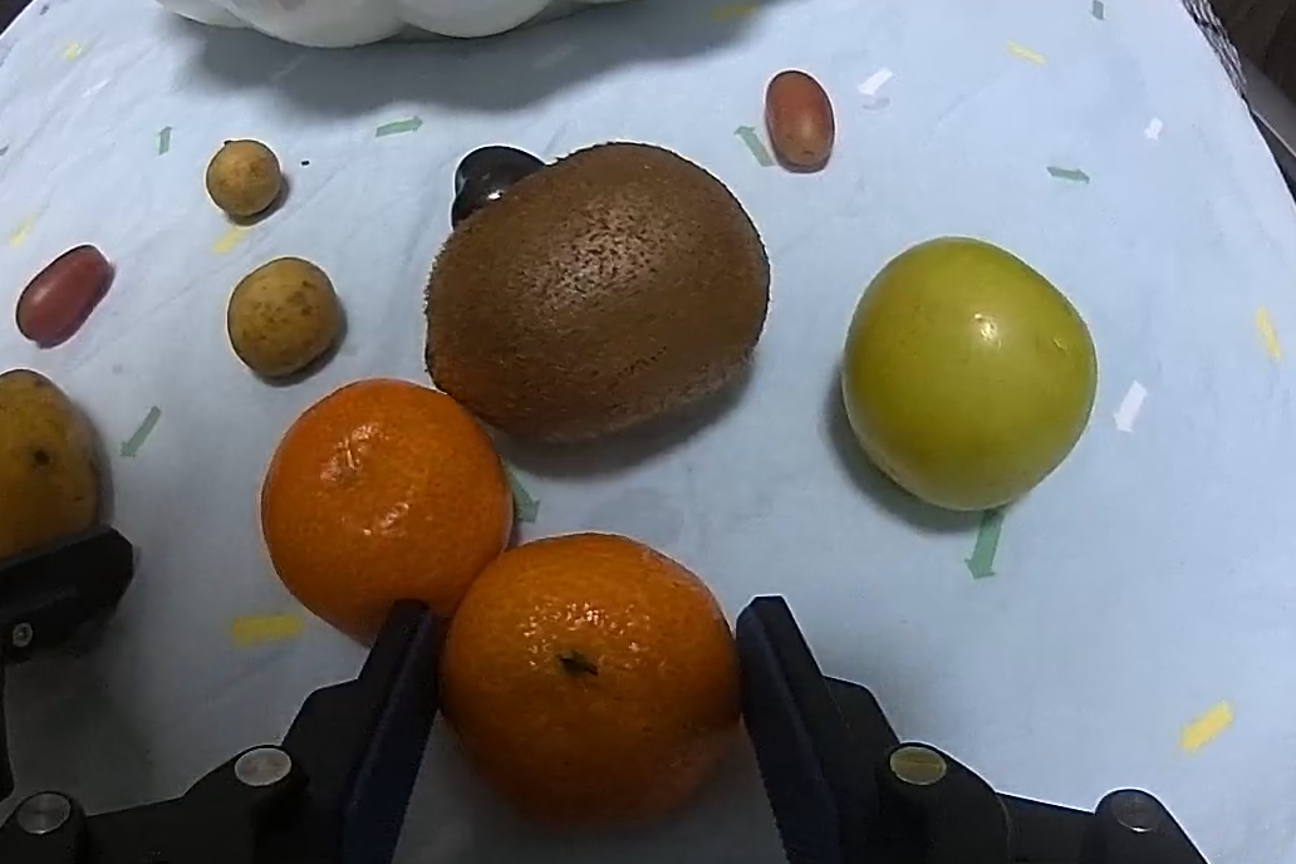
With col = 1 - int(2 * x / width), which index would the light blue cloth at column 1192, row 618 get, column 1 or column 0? Column 0
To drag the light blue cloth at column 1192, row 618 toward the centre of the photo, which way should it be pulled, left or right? Left
